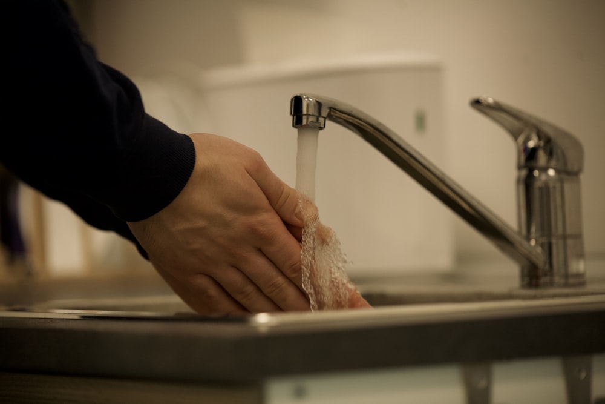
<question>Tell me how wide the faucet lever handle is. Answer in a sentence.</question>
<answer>Width-wise, the faucet lever handle comes in at 3.9 cm.</answer>
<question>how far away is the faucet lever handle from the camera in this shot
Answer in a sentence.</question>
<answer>As far as I can tell, the faucet lever handle is 81.5 cm from the camera.</answer>
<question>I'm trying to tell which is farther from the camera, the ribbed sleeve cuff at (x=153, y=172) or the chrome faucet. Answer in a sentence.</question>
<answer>Between the ribbed sleeve cuff at (x=153, y=172) and the chrome faucet, the more distant from the lens is the chrome faucet.</answer>
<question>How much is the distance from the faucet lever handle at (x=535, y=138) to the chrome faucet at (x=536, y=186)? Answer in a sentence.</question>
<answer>From the faucet lever handle at (x=535, y=138) to the chrome faucet at (x=536, y=186) it is 3.7 cm.</answer>
